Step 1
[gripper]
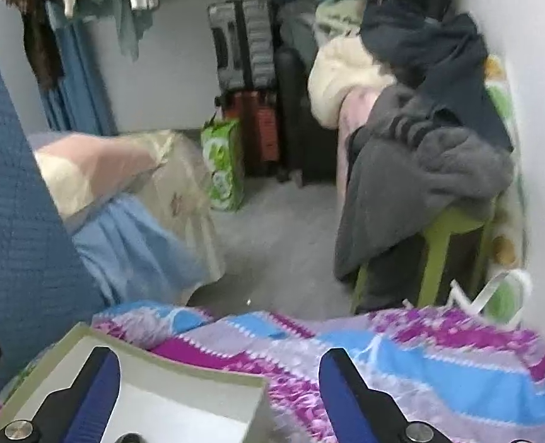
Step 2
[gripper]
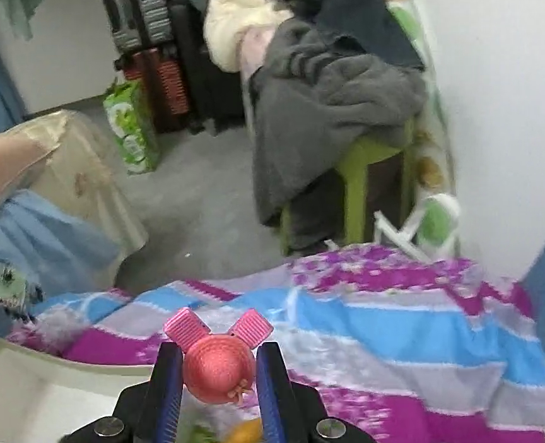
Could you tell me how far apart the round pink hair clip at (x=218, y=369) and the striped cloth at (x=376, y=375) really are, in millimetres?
323
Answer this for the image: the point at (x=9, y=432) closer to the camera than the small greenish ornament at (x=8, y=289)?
No
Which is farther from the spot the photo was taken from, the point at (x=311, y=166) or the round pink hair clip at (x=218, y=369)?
point at (x=311, y=166)
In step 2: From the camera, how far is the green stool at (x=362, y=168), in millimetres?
743
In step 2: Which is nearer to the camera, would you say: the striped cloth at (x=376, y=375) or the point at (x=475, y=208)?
striped cloth at (x=376, y=375)
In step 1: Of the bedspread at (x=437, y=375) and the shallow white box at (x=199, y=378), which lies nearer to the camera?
shallow white box
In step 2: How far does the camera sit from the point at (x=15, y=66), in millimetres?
1893
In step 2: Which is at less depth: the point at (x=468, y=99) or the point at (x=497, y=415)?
point at (x=497, y=415)
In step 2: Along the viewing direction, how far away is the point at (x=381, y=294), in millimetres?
460
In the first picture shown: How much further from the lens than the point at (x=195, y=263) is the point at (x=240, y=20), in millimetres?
678
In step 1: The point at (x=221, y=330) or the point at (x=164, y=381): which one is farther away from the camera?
point at (x=221, y=330)
